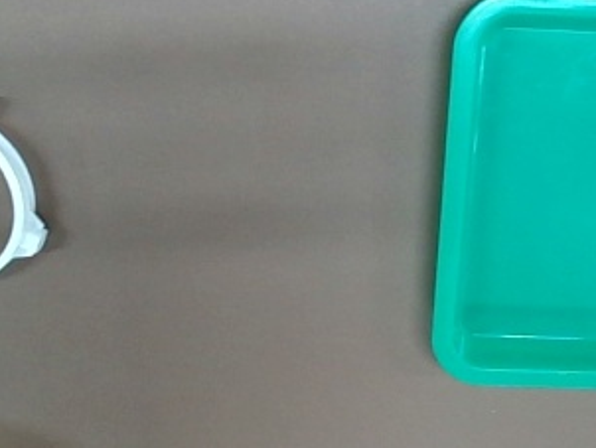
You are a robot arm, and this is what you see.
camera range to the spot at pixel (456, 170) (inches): 18.8
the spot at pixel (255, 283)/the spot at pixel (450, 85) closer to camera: spot at pixel (450, 85)
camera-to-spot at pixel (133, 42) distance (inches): 19.3
